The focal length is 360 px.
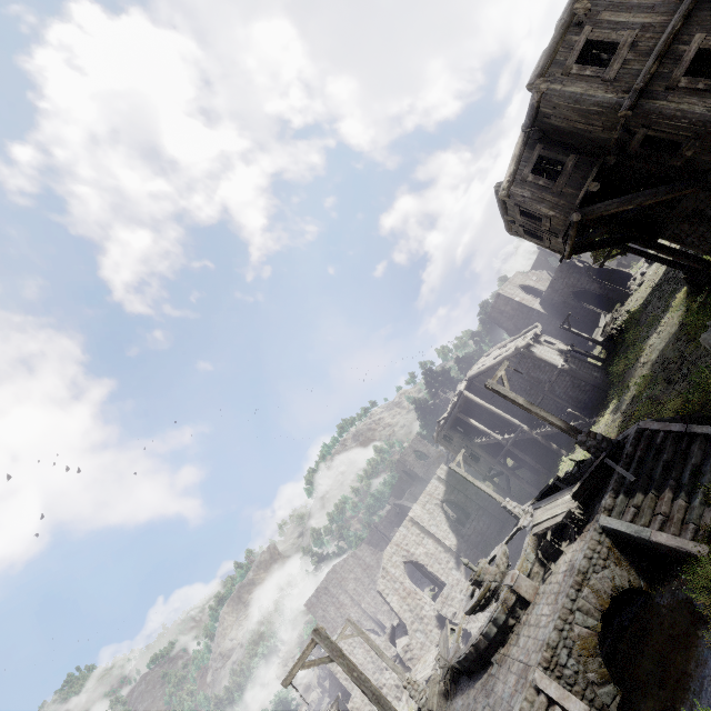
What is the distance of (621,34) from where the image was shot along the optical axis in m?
9.90

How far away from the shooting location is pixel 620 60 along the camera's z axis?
984 cm

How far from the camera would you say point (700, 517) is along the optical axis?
350 inches

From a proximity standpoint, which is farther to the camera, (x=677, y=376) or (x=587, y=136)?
(x=677, y=376)

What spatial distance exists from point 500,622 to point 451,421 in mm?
21544

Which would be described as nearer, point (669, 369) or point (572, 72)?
point (572, 72)

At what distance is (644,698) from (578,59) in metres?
16.2

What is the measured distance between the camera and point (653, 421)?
37.3ft

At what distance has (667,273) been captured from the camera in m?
27.3

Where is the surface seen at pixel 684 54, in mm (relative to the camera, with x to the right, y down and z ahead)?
(8469, -7727, 9141)

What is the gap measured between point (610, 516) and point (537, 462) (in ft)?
67.2

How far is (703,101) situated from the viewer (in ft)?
29.4

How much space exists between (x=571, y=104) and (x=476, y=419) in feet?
88.3

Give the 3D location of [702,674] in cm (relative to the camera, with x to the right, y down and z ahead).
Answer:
(637, 586, 653)

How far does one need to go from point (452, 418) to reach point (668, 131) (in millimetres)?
25372

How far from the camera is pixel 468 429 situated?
33.8 meters

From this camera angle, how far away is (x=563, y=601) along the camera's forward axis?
915 centimetres

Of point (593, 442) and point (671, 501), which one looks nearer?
point (671, 501)

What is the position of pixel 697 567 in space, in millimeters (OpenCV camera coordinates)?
(7890, 4888, 8211)

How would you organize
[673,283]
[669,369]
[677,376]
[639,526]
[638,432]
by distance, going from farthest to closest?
[673,283], [669,369], [677,376], [638,432], [639,526]

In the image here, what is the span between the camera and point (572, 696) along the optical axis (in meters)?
7.69

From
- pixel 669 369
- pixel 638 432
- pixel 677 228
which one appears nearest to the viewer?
pixel 638 432

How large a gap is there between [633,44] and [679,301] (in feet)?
55.2
